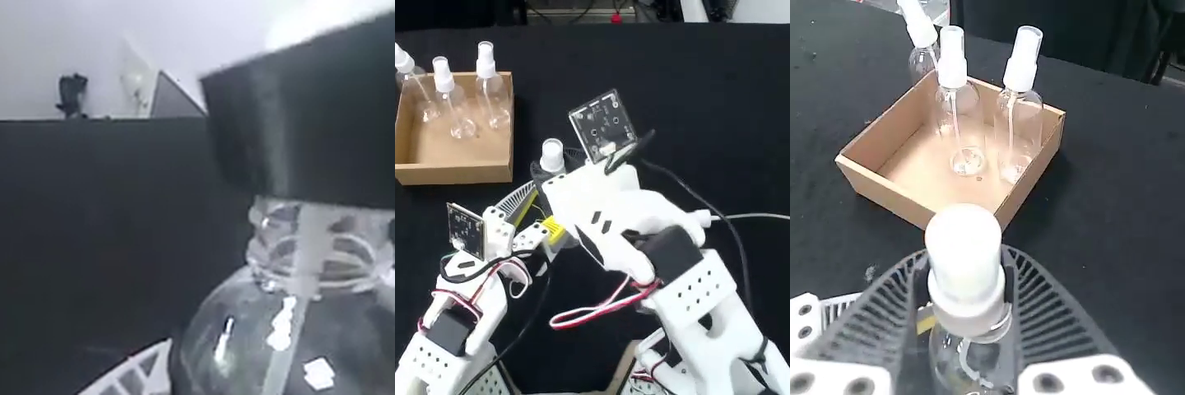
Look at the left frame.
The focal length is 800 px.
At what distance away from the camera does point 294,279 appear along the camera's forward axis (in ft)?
0.377

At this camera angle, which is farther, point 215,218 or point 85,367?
point 215,218

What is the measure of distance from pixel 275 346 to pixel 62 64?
5.043 feet

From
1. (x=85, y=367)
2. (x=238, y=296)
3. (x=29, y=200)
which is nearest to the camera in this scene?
(x=238, y=296)

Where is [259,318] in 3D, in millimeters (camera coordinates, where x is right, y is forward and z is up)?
(9, 117, -18)

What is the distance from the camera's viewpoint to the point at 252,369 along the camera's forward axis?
114 millimetres

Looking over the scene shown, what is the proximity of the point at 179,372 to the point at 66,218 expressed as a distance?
0.334 metres

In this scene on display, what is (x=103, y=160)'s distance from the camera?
0.525 meters

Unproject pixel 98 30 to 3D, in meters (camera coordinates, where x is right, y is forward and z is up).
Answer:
(-0.175, 1.504, 0.298)

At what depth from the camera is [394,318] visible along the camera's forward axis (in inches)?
4.53

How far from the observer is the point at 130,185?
1.651 feet

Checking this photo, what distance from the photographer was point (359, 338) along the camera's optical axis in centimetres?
11.2

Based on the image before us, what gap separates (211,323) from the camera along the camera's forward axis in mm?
123

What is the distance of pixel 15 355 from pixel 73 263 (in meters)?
0.077

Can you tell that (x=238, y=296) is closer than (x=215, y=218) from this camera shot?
Yes

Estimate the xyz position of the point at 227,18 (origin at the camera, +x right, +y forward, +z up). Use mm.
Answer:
(46, 1210, 264)

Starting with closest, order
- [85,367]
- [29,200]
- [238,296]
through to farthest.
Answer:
1. [238,296]
2. [85,367]
3. [29,200]

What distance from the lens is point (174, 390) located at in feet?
0.412

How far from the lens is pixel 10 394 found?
0.325 m

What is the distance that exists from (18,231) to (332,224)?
0.337 meters

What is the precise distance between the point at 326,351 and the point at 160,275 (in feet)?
1.018
